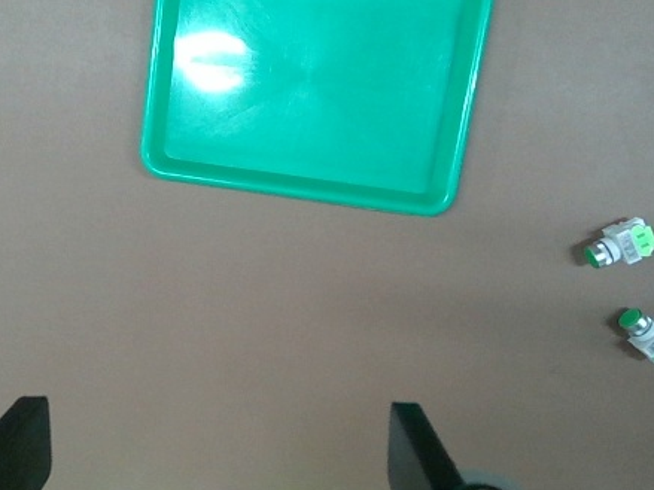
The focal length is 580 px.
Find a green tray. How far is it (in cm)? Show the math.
Pixel: (313, 73)
Edges: (153, 55), (472, 93)
Span in pixels = √((472 - 153)² + (93 - 55)²) = 321 px
True span ≈ 33.2 cm
Distance from the camera = focal length × true span / span in pixels = 580 × 33.2 / 321 = 60.0 cm
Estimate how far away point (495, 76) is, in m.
0.605
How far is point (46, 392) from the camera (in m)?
0.702
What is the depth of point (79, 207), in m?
0.659
